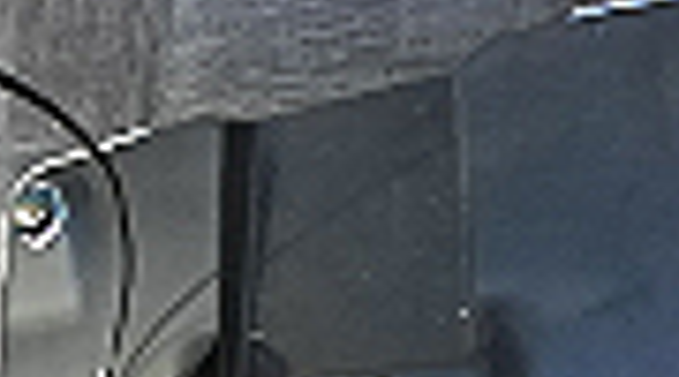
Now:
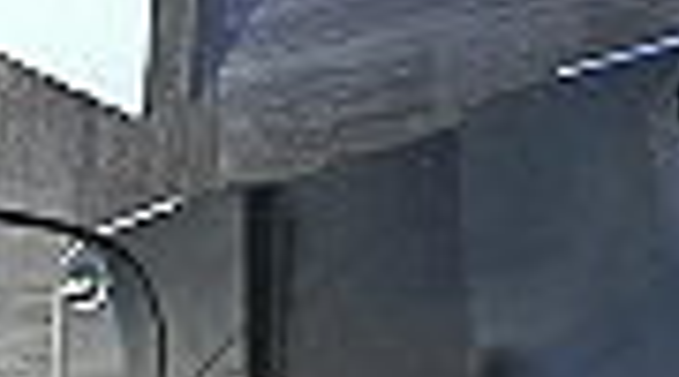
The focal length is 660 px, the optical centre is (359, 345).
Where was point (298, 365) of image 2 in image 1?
[274, 314]
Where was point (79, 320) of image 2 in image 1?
[28, 254]
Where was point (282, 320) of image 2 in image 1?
[258, 265]
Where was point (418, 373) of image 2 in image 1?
[406, 324]
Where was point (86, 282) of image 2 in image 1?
[39, 213]
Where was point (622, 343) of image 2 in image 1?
[630, 295]
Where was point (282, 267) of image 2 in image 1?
[259, 210]
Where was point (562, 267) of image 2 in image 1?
[568, 216]
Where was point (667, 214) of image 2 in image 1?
out of view
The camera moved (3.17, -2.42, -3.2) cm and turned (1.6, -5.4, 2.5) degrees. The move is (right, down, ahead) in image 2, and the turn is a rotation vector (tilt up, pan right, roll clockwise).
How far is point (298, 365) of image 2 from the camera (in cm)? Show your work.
Same point in image 1: (274, 314)
Lens distortion: small
Without the rotation = (274, 314) rotated by (-1.6, 5.4, -2.5) degrees = (336, 335)
Disparity in x = 336 - 298 = 38 px
Pixels from centre = 336 - 359 = -23 px
Depth = (focal length * move right - pixels from centre * move ahead) / disparity = (660 * 3.17 - (-23) * (-3.2)) / 38 = (2092.2 - 73.6) / 38 = 2018.6 / 38 = 53.1 cm
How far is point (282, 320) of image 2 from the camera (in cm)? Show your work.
Same point in image 1: (258, 265)
Lens distortion: small
Without the rotation = (258, 265) rotated by (-1.6, 5.4, -2.5) degrees = (318, 287)
Disparity in x = 318 - 282 = 36 px
Pixels from centre = 318 - 359 = -41 px
Depth = (focal length * move right - pixels from centre * move ahead) / disparity = (660 * 3.17 - (-41) * (-3.2)) / 36 = (2092.2 - 131.2) / 36 = 1961 / 36 = 54.5 cm
